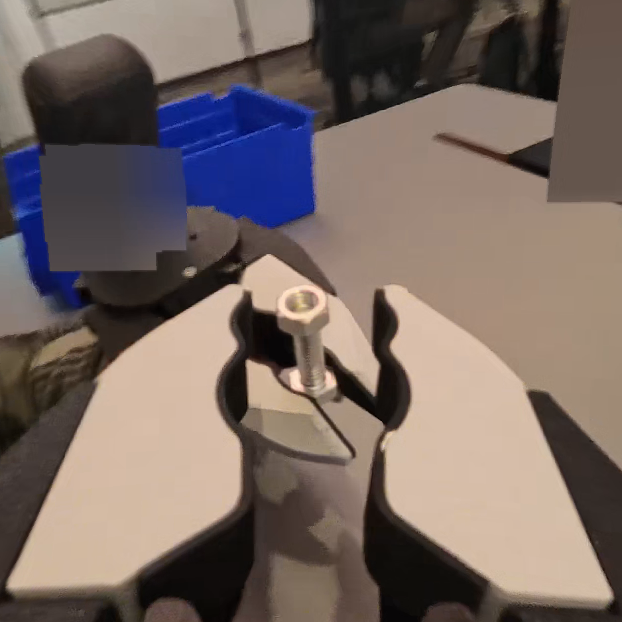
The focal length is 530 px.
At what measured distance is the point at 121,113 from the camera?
20.1cm

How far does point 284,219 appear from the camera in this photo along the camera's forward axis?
0.564 m

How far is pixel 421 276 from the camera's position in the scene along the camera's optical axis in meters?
0.447

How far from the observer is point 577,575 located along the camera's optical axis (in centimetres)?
6.3

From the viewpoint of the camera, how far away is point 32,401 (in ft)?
1.004

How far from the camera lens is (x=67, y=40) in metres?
4.404

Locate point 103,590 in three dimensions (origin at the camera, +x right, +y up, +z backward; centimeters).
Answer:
(-2.4, -3.3, -6.0)

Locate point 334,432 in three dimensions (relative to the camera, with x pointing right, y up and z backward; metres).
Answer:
(0.008, -0.043, -0.180)

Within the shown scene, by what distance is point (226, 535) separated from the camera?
0.223 ft

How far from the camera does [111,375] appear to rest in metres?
0.095

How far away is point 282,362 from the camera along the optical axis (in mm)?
236
